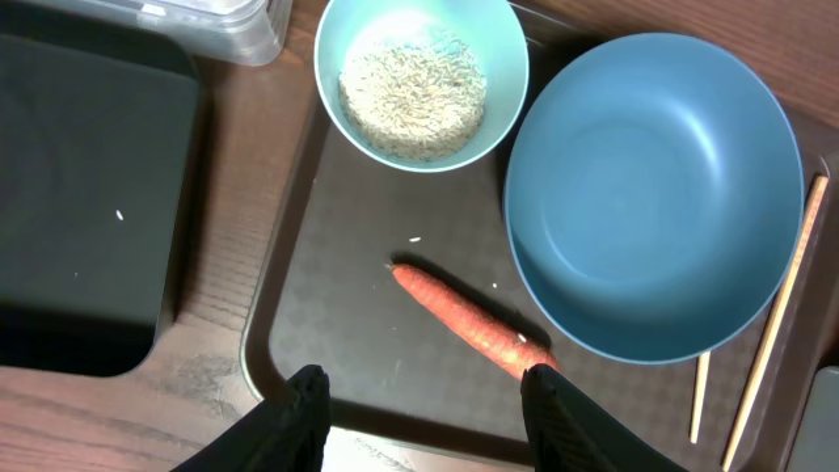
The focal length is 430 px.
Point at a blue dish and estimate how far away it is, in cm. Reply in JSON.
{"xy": [653, 192], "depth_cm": 30.5}
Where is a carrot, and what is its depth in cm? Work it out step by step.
Location: (490, 336)
Edge pixels: (461, 338), (480, 308)
Span in pixels = √((480 - 461)² + (338 - 308)²) = 36 px
Real span ≈ 2.3 cm
Distance from the camera = focal length · real span / span in pixels = 430 · 2.3 / 36 = 27.5 cm
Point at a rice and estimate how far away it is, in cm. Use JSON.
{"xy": [412, 79], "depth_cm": 26.5}
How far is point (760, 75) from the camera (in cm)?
31.7
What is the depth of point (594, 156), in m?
0.30
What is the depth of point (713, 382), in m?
0.32
